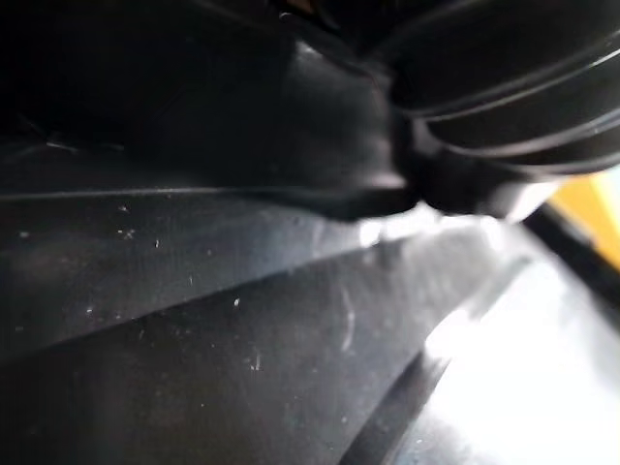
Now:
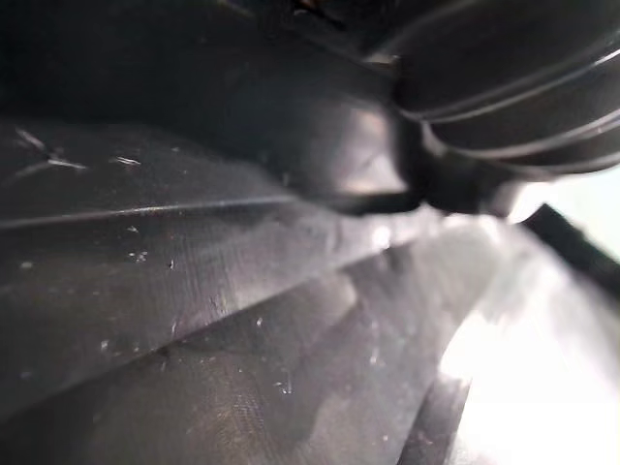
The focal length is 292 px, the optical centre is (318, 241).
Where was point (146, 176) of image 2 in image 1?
moved
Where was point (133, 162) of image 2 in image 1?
moved
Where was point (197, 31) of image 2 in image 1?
moved
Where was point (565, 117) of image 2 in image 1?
on the gripper
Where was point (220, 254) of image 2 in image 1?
moved
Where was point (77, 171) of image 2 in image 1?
moved
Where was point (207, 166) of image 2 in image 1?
moved
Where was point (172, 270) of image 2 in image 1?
moved
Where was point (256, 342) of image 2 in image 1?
moved
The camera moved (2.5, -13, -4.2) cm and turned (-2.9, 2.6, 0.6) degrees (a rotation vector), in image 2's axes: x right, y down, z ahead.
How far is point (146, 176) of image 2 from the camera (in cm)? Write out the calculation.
In image 1: it moved, so can't triangulate
Depth by eye ≈ 7.2 cm
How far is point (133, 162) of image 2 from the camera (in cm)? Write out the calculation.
In image 1: it moved, so can't triangulate
Depth by eye ≈ 7.0 cm
